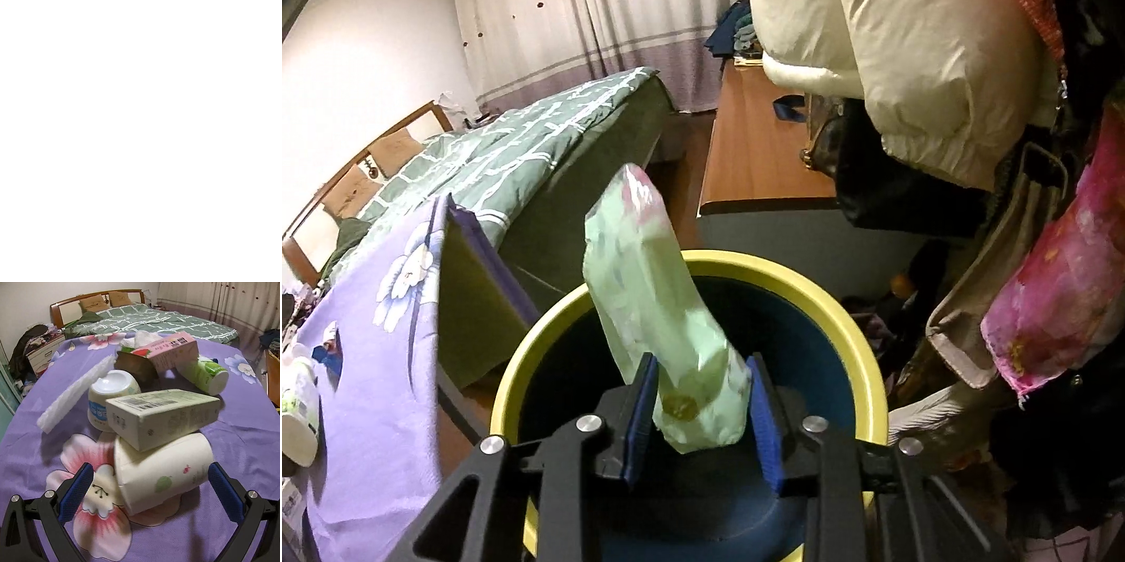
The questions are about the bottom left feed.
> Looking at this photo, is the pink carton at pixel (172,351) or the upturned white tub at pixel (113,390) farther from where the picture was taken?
pink carton
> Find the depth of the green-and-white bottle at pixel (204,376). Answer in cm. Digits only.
20.4
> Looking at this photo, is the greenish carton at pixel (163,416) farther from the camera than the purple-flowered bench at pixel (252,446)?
no
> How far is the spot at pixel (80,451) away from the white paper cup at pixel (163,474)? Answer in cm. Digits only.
11.9
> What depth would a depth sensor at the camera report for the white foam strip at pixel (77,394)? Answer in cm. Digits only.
17.1
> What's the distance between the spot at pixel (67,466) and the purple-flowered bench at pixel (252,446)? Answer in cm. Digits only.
27.3
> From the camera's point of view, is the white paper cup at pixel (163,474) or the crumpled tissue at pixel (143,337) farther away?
crumpled tissue
